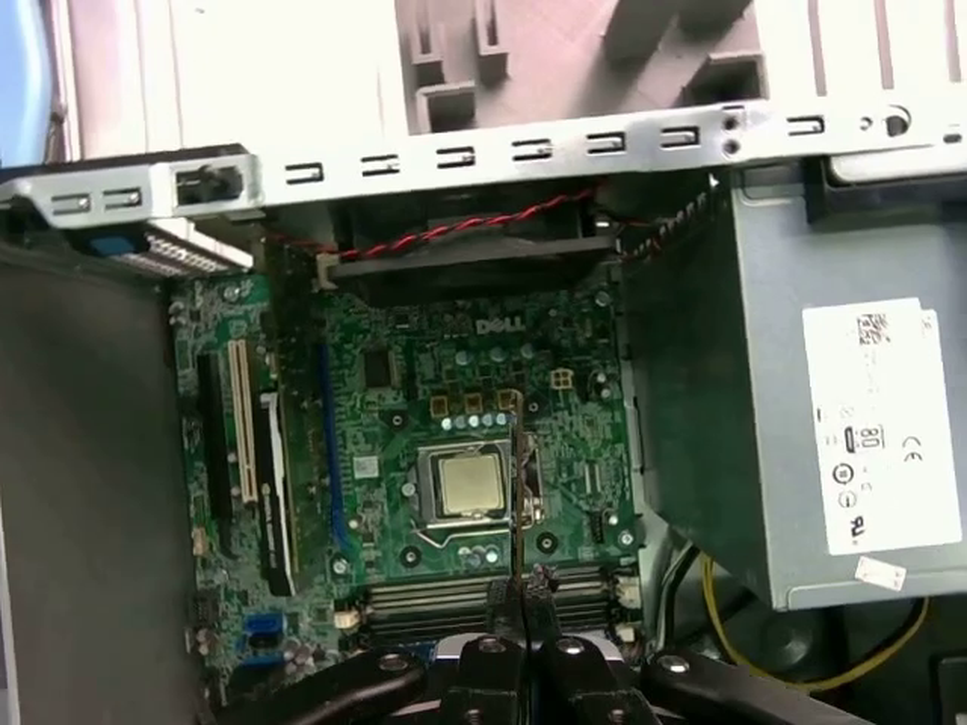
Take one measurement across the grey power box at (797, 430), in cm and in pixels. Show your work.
Real span ~ 13.4 cm
Edges: (797, 182), (797, 607)
Span in pixels = 607 - 182 = 425 px
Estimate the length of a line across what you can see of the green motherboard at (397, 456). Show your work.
Real span ~ 24.3 cm
Edges: (186, 472), (627, 440)
Span in pixels = sqrt((627 - 186)**2 + (472 - 440)**2) = 442 px
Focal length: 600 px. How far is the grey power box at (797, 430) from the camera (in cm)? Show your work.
Depth = focal length * real span / span in pixels = 600 * 13.4 / 425 = 18.9 cm
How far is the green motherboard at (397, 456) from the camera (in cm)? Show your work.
Depth = focal length * real span / span in pixels = 600 * 24.3 / 442 = 33.0 cm
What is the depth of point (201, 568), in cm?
32.5
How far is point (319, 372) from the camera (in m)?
0.314
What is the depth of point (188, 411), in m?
0.326
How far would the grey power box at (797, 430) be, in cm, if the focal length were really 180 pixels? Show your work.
Depth = focal length * real span / span in pixels = 180 * 13.4 / 425 = 5.7 cm
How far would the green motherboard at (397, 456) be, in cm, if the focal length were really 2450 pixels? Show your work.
Depth = focal length * real span / span in pixels = 2450 * 24.3 / 442 = 134.7 cm
